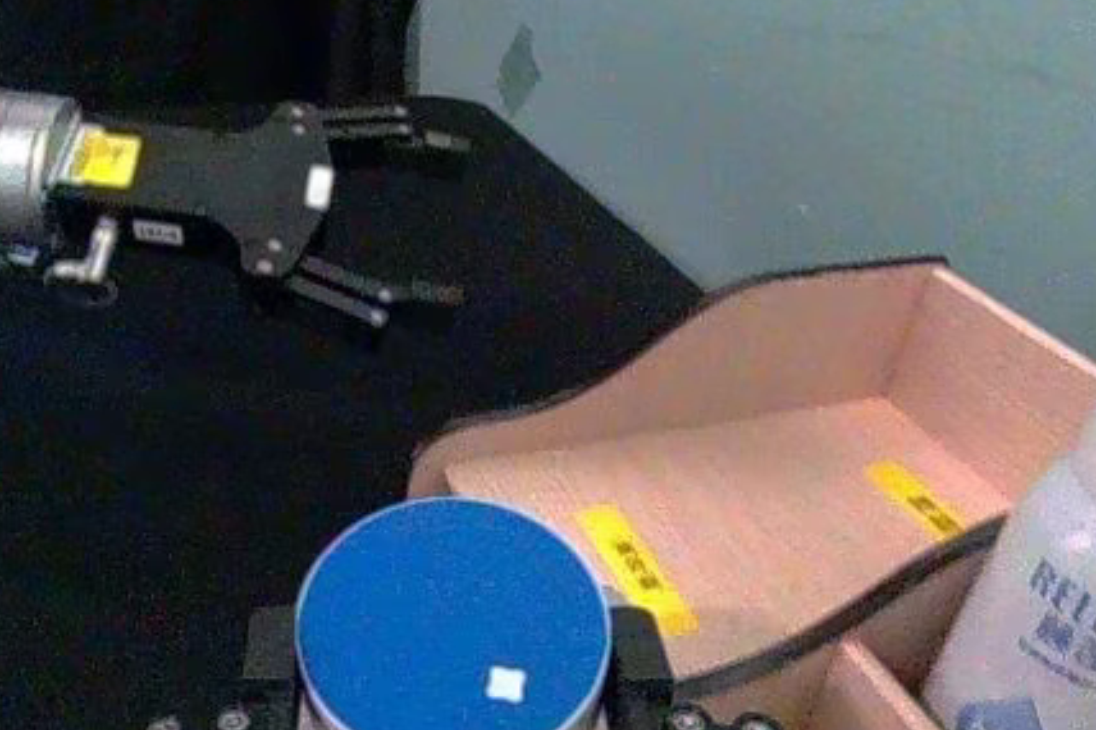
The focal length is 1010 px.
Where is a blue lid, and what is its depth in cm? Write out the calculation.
Pixel: (454, 623)
Opposite edges: (298, 632), (608, 632)
Apparent size = 608 - 298 = 310 px
Real size ≈ 4.6 cm
Depth = focal length * real size / apparent size = 1010 * 4.6 / 310 = 15.0 cm
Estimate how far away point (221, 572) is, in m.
0.384
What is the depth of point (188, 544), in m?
0.397
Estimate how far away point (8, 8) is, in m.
0.854
